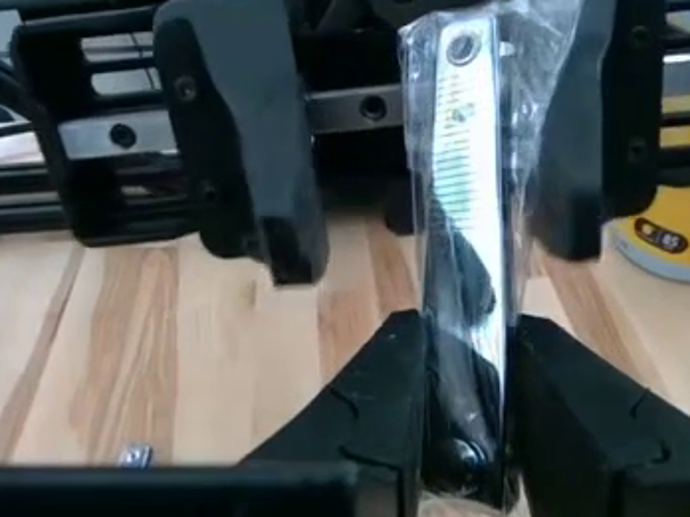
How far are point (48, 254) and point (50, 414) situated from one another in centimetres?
15.8

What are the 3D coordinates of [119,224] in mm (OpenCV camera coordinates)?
(-59, -9, 177)

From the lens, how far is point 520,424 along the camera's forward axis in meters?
0.091

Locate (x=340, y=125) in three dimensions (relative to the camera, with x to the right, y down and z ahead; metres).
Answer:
(-0.001, -0.032, 0.155)

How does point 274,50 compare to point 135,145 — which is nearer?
point 274,50

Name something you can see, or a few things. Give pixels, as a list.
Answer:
- clear wrapper (466, 165)

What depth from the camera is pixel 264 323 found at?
461 mm

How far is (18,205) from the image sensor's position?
55.4 cm

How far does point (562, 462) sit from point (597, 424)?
10 millimetres

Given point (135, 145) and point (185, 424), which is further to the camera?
point (185, 424)

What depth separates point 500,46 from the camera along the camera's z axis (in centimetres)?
10.7

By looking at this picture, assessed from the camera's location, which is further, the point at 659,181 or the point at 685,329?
the point at 685,329

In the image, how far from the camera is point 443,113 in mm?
106

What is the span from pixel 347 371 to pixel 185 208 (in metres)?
0.103

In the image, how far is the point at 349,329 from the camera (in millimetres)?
453

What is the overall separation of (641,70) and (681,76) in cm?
2.0

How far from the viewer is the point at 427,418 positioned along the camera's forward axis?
0.305ft

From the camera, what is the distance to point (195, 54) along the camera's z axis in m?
0.137
